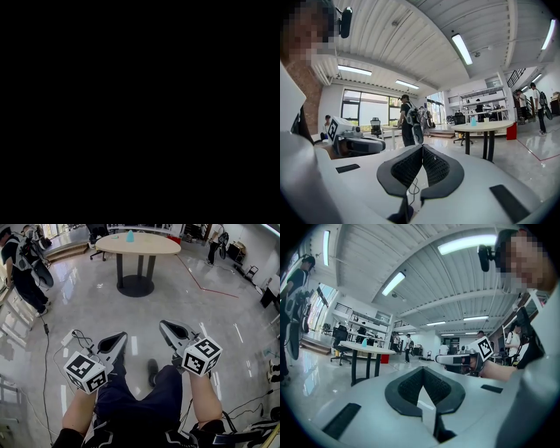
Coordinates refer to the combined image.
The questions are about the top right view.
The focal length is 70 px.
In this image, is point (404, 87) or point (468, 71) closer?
point (468, 71)

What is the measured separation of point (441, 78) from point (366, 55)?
3.246 m

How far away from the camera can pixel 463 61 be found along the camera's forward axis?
2027 mm

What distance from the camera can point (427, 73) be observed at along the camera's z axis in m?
2.846

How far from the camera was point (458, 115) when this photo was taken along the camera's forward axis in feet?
8.704

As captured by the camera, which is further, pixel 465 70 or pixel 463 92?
pixel 463 92

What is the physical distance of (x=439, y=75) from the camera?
304.7cm

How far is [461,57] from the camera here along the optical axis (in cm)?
184.6

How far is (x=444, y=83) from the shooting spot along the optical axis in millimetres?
3807

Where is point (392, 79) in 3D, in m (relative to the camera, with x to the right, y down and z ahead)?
(-1.382, -1.602, 3.232)

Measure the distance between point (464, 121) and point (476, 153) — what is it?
1.374m

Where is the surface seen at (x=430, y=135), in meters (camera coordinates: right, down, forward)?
(0.590, 1.313, 3.862)

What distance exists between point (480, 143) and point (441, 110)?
4.449 m

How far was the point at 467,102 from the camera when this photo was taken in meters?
2.773

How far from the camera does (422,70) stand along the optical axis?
8.665 ft

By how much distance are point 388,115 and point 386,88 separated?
1.609 metres

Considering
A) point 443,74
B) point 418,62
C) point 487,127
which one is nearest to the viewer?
point 487,127
